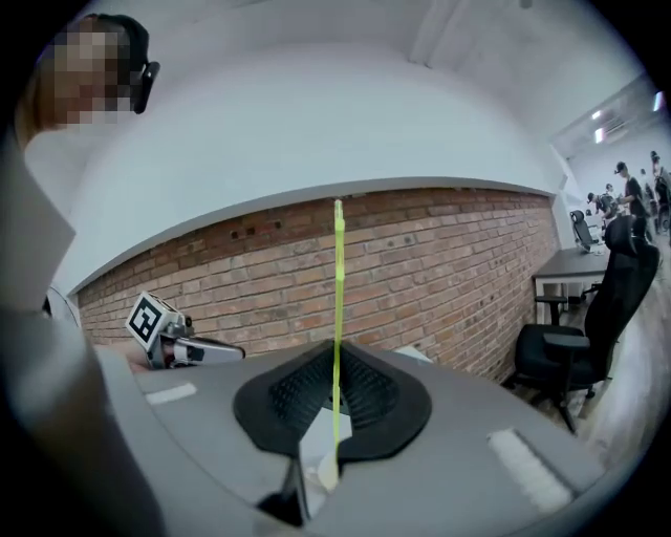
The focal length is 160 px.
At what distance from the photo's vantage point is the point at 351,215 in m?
0.650

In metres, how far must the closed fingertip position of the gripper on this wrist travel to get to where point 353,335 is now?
0.553

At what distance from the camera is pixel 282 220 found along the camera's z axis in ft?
2.034

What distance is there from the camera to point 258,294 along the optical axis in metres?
0.585

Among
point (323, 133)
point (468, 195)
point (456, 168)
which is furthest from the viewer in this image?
point (468, 195)

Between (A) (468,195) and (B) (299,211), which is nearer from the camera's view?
(B) (299,211)

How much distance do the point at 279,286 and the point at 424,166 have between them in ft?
2.560

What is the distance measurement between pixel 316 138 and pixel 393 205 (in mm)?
433

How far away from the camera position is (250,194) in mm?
479

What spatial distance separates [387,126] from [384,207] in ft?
1.261

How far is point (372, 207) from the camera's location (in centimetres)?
66.2

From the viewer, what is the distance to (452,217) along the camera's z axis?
70.5cm

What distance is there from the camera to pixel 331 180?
510 mm

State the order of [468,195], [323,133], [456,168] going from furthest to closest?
[468,195] > [456,168] > [323,133]

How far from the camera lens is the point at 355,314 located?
0.614 metres

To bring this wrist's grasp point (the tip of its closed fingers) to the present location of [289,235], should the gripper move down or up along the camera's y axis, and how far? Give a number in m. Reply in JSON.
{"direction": "up", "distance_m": 0.176}

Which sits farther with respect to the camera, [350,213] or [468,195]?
[468,195]

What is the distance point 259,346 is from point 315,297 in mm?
309

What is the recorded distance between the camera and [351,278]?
0.626 metres

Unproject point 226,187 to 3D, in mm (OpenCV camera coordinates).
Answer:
(-402, -286, 472)

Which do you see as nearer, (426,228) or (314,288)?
(314,288)

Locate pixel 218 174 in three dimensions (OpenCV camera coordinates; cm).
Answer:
(-45.5, -34.9, 47.2)

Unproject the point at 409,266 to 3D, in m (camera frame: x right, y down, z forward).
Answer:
(0.313, 0.005, 0.655)

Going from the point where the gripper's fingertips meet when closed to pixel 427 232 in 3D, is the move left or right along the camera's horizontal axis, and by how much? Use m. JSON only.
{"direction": "right", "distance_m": 0.428}

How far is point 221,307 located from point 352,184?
2.348ft

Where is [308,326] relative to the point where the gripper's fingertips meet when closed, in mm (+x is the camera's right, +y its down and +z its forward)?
(-106, 186, 485)

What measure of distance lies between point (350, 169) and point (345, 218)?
0.198m
